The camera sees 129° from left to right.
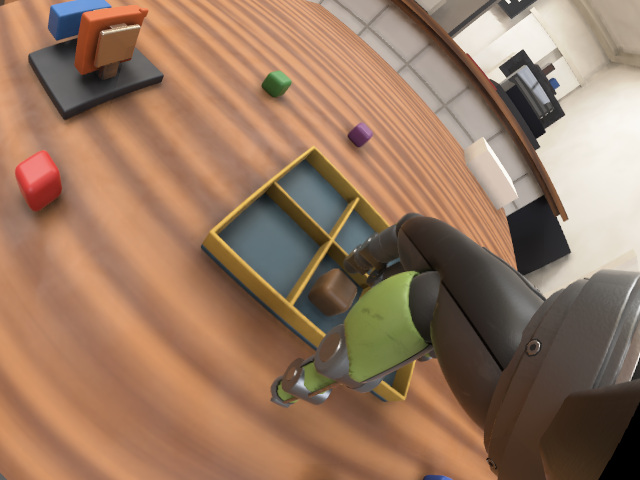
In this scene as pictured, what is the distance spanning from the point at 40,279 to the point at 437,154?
717 mm

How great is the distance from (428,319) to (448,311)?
0.42 inches

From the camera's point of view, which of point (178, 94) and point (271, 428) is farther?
point (178, 94)

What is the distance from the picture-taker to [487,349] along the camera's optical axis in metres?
0.054

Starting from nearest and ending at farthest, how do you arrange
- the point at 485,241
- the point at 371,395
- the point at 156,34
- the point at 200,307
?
the point at 200,307 < the point at 371,395 < the point at 156,34 < the point at 485,241

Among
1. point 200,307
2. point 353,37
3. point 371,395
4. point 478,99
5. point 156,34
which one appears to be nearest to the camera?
point 200,307

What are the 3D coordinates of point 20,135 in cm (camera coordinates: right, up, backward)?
(-21.1, 7.4, -11.0)

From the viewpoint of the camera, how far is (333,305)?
19.1 centimetres

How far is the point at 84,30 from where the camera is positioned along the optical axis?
0.366 ft

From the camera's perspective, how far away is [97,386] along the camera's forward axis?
10.1cm

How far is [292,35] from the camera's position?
44.9 cm

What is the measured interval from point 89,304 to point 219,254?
0.086 metres

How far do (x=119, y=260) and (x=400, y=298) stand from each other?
0.500 ft

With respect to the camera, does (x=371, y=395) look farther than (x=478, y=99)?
No

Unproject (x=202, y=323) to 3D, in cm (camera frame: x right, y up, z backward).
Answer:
(-7.0, -5.0, -15.6)

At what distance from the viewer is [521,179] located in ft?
3.515

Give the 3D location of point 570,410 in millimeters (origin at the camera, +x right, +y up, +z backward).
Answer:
(32, -22, -21)

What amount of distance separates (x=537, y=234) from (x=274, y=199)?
159.7 centimetres

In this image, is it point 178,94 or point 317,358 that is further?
point 178,94

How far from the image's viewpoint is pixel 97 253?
130 millimetres

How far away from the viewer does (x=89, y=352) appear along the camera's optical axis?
0.106m

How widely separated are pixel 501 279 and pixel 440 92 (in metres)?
1.240

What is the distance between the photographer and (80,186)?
135 millimetres
